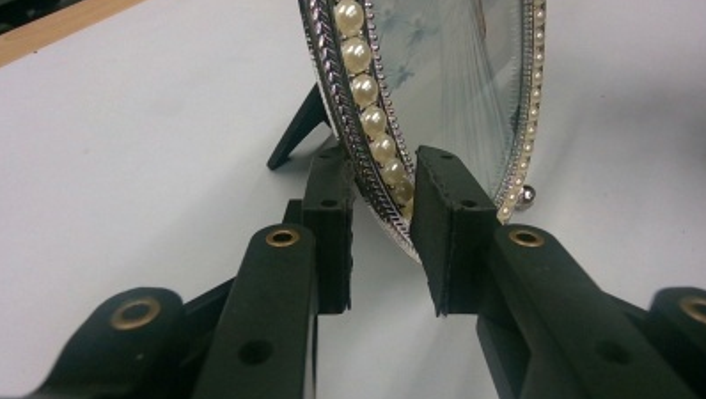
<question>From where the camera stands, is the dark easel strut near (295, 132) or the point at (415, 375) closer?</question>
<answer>point at (415, 375)</answer>
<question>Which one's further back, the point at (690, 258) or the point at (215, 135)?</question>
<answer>point at (215, 135)</answer>
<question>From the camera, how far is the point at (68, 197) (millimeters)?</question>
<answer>205</answer>
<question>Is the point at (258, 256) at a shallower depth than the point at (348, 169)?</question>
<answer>Yes</answer>
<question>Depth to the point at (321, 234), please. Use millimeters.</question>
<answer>80</answer>
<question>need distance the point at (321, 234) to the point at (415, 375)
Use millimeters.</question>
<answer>93</answer>
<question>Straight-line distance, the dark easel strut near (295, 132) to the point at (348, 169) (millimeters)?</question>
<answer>108</answer>
